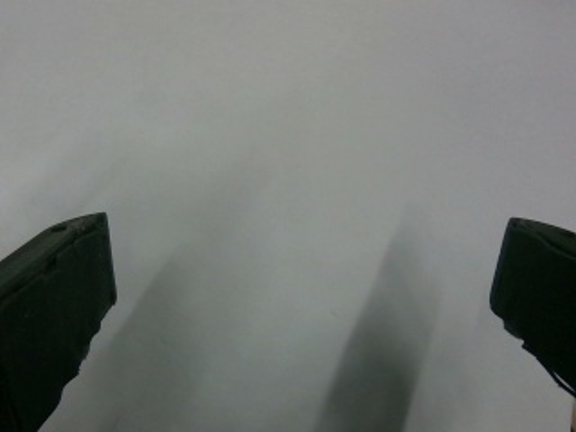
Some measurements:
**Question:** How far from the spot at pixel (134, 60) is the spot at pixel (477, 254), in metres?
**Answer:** 0.144

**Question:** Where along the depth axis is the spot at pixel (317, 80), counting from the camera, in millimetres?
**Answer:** 161

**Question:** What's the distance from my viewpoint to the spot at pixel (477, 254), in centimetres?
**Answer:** 13.8

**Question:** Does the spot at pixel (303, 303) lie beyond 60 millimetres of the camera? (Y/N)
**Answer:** Y

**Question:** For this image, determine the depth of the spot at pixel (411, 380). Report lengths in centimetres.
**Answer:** 11.3

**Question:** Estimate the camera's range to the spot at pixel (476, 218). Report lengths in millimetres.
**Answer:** 145

